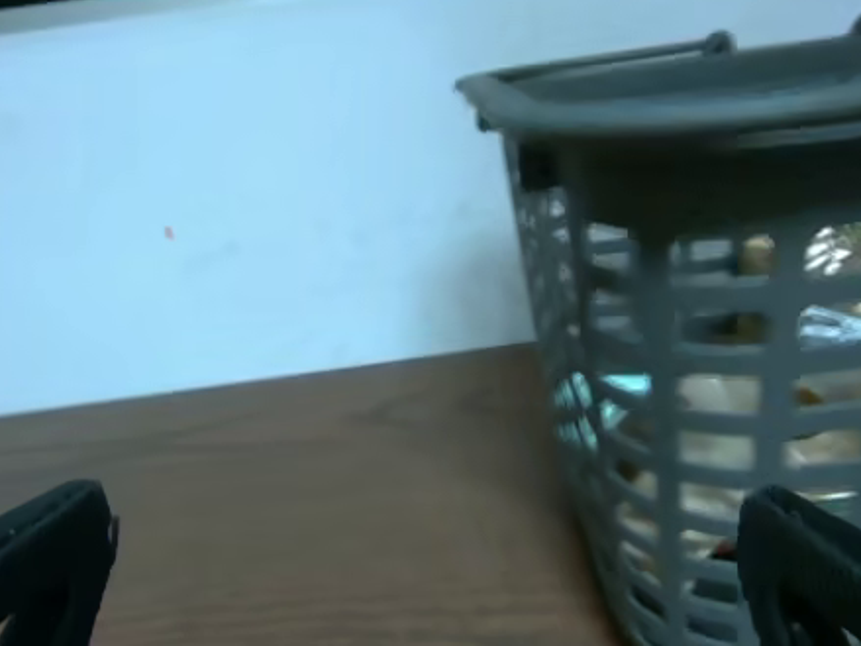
Question: how much do we shift the wrist sideways to center the fingers on the basket at column 777, row 116
A rough figure will do. Tell me briefly.
Answer: For the basket at column 777, row 116: 82 millimeters right.

Question: What's the distance from my viewpoint to the basket at column 777, row 116? A rough figure will do. Tell me briefly.
Answer: Roughly 148 millimeters from the viewpoint.

Question: My hand camera: how far up or down to the basket at column 777, row 116 from my aim? A rough figure will do. Tell me briefly.
Answer: Just 44 millimeters up.

